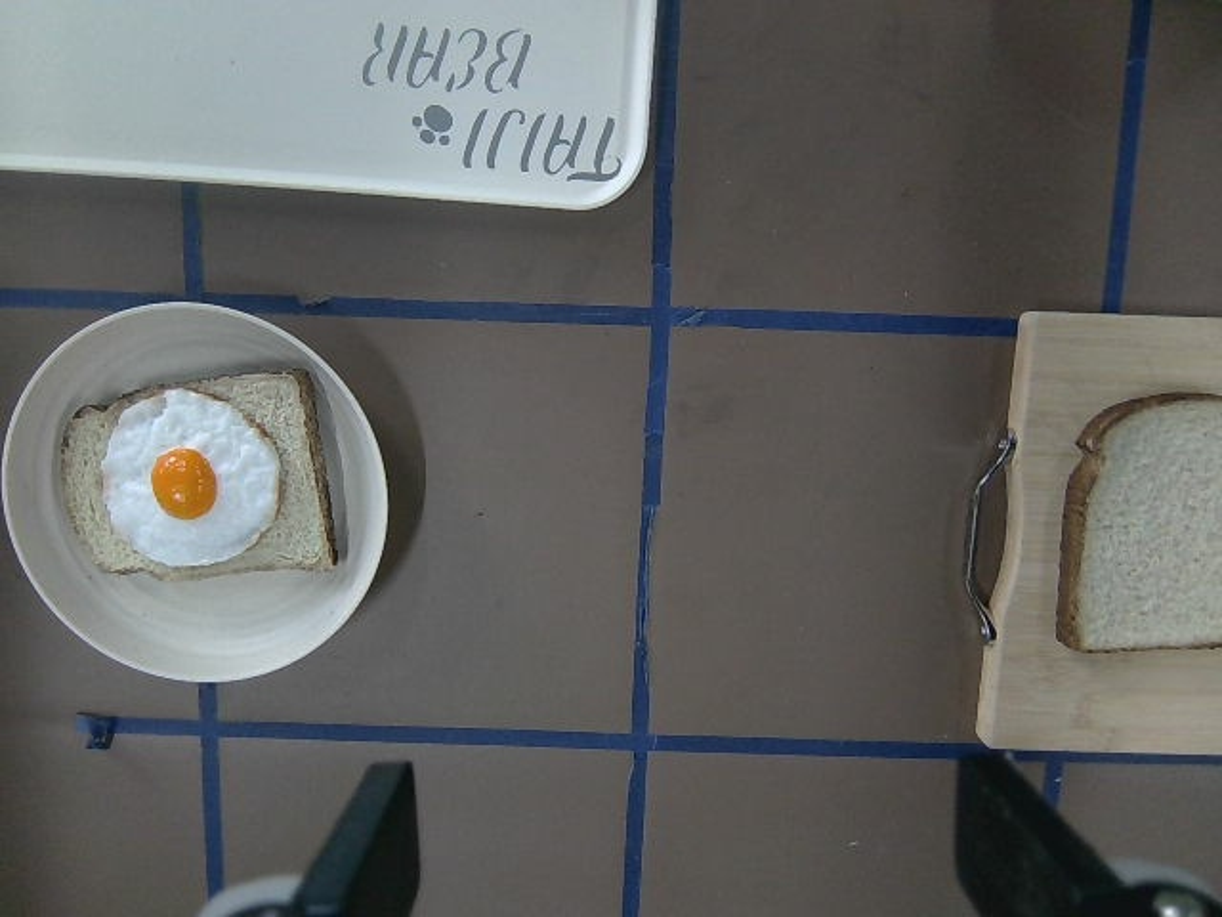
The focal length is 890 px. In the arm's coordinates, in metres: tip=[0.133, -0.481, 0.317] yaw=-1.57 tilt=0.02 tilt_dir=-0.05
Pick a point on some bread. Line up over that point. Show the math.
Bread: at (273, 400)
Going straight down, the gripper lands at: (638, 510)
Error right in the image ≈ -0.186 m
Error up in the image ≈ 0.065 m
Image right, in the arm's axes = (cos(yaw), sin(yaw)) = (cos(-1.57), sin(-1.57)) = (0.001, -1.000)
Image up, in the arm's axes = (-sin(yaw), cos(yaw)) = (1.000, 0.001)
Move = error right × image right + error up × image up = -0.186 × (0.001, -1.000) + 0.065 × (1.000, 0.001) = (0.065, 0.186) m
Target = tip + move = (0.133, -0.481) + (0.065, 0.186) = (0.198, -0.295) m
Length of the move = √(0.065² + 0.186²) = 0.197 m
Lined up before the move (within 0.02 m)? 0.197 ≥ 0.02, so no
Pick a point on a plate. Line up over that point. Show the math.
Plate: at (239, 625)
Going straight down, the gripper lands at: (638, 510)
Error right in the image ≈ -0.220 m
Error up in the image ≈ -0.058 m
Image right, in the arm's axes = (cos(yaw), sin(yaw)) = (cos(-1.57), sin(-1.57)) = (0.001, -1.000)
Image up, in the arm's axes = (-sin(yaw), cos(yaw)) = (1.000, 0.001)
Move = error right × image right + error up × image up = -0.220 × (0.001, -1.000) + (-0.058) × (1.000, 0.001) = (-0.058, 0.220) m
Target = tip + move = (0.133, -0.481) + (-0.058, 0.220) = (0.075, -0.261) m
Length of the move = √((-0.058)² + 0.220²) = 0.228 m
Lined up before the move (within 0.02 m)? 0.228 ≥ 0.02, so no
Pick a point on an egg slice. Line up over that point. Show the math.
Egg slice: at (188, 467)
Going straight down, the gripper lands at: (638, 510)
Error right in the image ≈ -0.228 m
Error up in the image ≈ 0.032 m
Image right, in the arm's axes = (cos(yaw), sin(yaw)) = (cos(-1.57), sin(-1.57)) = (0.001, -1.000)
Image up, in the arm's axes = (-sin(yaw), cos(yaw)) = (1.000, 0.001)
Move = error right × image right + error up × image up = -0.228 × (0.001, -1.000) + 0.032 × (1.000, 0.001) = (0.032, 0.228) m
Target = tip + move = (0.133, -0.481) + (0.032, 0.228) = (0.165, -0.253) m
Length of the move = √(0.032² + 0.228²) = 0.230 m
Lined up before the move (within 0.02 m)? 0.230 ≥ 0.02, so no
